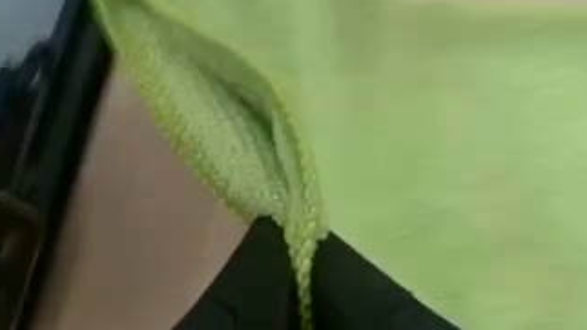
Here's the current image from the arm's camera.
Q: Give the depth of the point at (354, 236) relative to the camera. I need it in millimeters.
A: 212 mm.
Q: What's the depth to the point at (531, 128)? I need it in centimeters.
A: 23.6 cm.
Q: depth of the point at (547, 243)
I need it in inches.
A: 8.8 in.
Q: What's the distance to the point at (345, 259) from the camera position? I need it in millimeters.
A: 86 mm.
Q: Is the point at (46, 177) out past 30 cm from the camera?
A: No.
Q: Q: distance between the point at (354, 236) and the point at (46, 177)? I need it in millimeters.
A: 113 mm.
